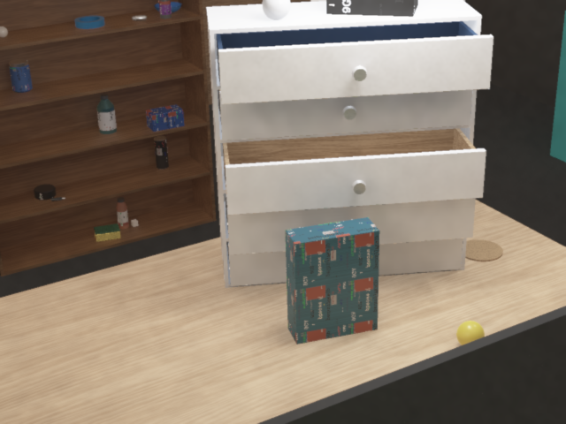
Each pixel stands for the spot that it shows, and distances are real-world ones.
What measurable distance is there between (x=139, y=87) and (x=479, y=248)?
80.72 inches

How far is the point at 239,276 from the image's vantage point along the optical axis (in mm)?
1972

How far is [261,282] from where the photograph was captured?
6.507 feet

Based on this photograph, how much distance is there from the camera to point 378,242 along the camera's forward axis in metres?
1.745

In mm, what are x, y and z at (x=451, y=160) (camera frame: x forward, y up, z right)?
(1785, 99, 323)

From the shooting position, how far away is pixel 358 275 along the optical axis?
1.764 metres

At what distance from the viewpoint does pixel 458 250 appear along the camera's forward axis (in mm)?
2000

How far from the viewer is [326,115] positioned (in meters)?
1.837

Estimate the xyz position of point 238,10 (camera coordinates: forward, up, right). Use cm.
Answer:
(188.9, 41.0, -9.1)

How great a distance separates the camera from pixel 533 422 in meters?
1.543

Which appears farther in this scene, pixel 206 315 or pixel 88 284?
pixel 88 284

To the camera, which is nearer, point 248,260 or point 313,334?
point 313,334

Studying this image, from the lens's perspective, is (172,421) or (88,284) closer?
(172,421)

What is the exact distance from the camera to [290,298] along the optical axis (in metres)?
1.784

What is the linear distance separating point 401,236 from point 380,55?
0.399m

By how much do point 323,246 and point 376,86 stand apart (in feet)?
1.023

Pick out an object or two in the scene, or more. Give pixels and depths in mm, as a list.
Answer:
- coaster (483, 250): 2107 mm

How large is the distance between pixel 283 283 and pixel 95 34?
1753mm
